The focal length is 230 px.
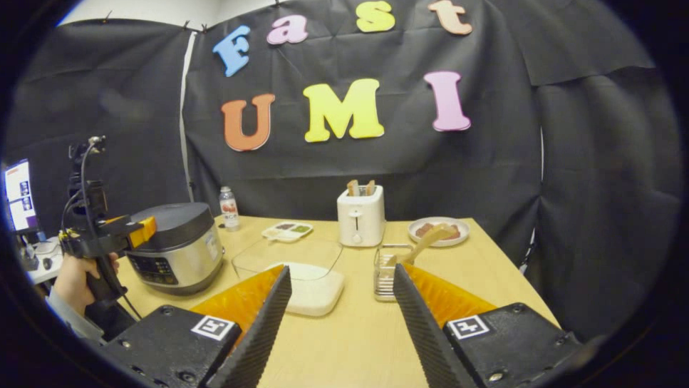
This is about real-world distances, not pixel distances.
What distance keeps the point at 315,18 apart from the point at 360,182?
3.343 feet

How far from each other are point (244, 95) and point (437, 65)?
946 mm

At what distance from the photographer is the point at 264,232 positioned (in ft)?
2.625

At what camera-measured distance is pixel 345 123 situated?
94.0 cm

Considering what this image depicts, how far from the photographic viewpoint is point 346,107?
3.043 feet

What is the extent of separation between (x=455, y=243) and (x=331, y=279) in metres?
0.393

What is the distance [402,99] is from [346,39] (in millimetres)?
454

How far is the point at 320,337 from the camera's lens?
0.309 m

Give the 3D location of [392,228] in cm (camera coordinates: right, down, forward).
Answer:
(17.6, 14.4, 81.0)

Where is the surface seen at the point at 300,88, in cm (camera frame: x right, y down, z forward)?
(-20.6, -55.9, 94.8)

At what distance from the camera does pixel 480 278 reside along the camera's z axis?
41.9cm

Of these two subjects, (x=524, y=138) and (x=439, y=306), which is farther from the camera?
(x=524, y=138)

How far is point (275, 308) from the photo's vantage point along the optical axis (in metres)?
0.107

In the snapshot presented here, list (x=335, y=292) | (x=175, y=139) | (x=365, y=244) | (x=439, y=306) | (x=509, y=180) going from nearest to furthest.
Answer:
1. (x=439, y=306)
2. (x=335, y=292)
3. (x=365, y=244)
4. (x=509, y=180)
5. (x=175, y=139)

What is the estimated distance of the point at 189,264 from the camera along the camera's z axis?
374mm

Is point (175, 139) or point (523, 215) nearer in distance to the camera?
point (523, 215)

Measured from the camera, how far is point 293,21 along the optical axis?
87.0 cm
